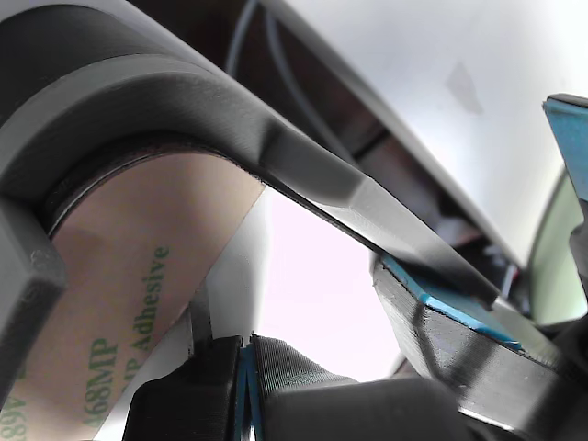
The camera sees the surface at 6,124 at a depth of 3.5 in.
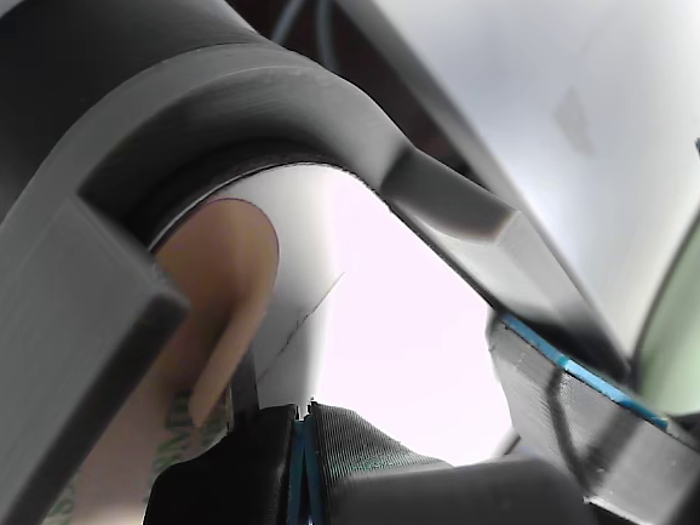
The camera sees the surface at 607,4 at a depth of 12.9 in.
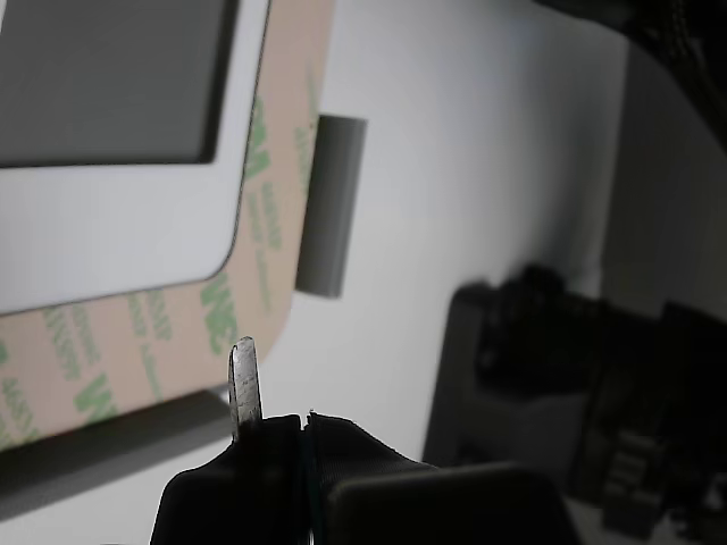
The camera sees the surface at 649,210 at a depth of 20.2 in.
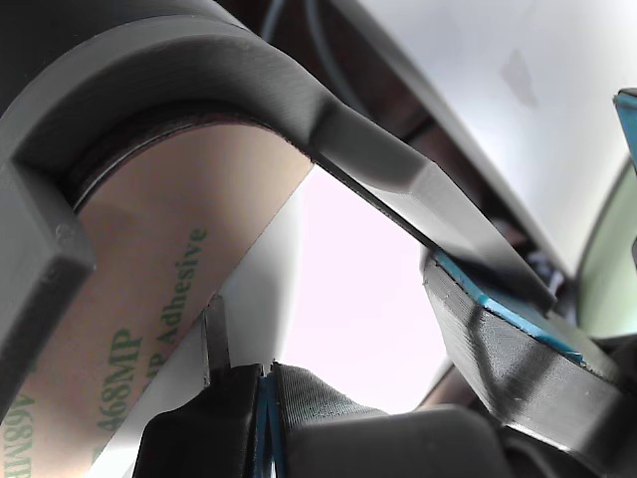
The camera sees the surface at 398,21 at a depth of 10.2 in.
